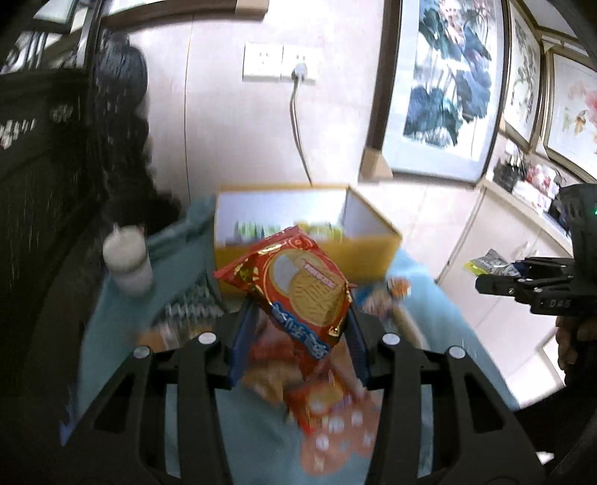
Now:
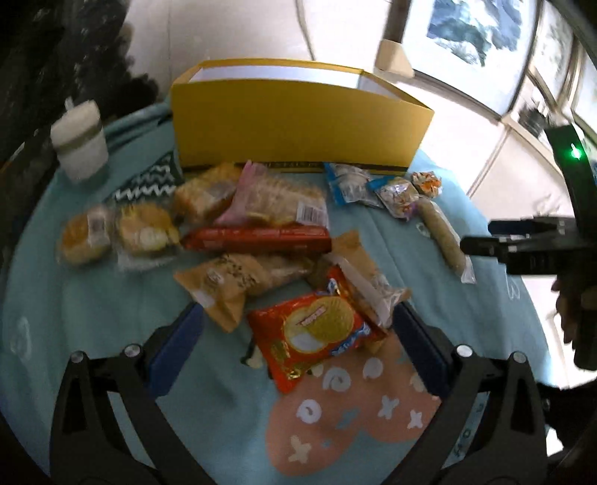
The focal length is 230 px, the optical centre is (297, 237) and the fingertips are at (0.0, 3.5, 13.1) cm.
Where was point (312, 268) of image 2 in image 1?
[319, 365]
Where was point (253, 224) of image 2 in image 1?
[282, 340]
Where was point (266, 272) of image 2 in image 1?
[293, 372]
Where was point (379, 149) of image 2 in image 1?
[360, 268]
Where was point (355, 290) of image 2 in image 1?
[343, 379]
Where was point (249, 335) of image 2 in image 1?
[285, 405]
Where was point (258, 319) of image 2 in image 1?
[292, 397]
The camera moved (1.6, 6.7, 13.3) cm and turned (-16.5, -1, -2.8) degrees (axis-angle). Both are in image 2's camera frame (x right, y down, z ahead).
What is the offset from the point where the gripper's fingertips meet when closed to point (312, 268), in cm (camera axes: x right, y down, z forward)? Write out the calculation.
In image 1: (319, 365)
Lens distortion: too large to triangulate
Depth ≈ 17.9 cm
Right of the camera = (x - centre x) * depth / focal length = (312 - 297) * 17.9 / 230 = 1.2 cm
Down from the camera = (y - centre y) * depth / focal length = (268 - 237) * 17.9 / 230 = 2.4 cm
From the fingertips = (right, down, depth) - fingertips = (1.2, 2.4, 17.9) - (0.0, 3.5, 13.1) = (1.2, -1.1, 4.8) cm
Between the fingers? no
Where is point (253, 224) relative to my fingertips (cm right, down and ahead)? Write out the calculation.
In image 1: (282, 340)
Lens distortion: too large to triangulate
Depth ≈ 18.7 cm
Right of the camera = (x - centre x) * depth / focal length = (253 - 297) * 18.7 / 230 = -3.6 cm
Down from the camera = (y - centre y) * depth / focal length = (224 - 237) * 18.7 / 230 = -1.1 cm
From the fingertips = (right, down, depth) - fingertips = (-3.6, -1.1, 18.7) - (0.0, 3.5, 13.1) = (-3.6, -4.6, 5.6) cm
Between the fingers? no
